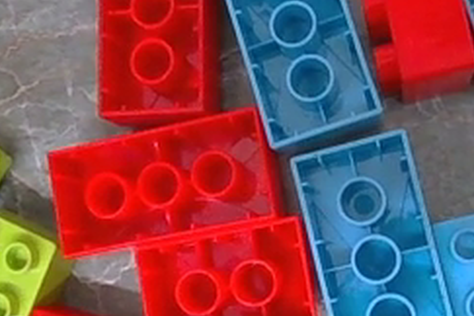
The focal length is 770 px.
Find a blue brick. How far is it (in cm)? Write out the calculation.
Location: (307, 67)
Opposite edges: (241, 43), (348, 8)
Apparent span = √((348 − 241)² + (43 − 8)²) = 113 px
True span ≈ 3.1 cm
Distance = focal length × true span / apparent span = 770 × 3.1 / 113 = 21.1 cm
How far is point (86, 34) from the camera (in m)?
0.247
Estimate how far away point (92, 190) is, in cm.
22.1
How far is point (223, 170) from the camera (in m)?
0.218
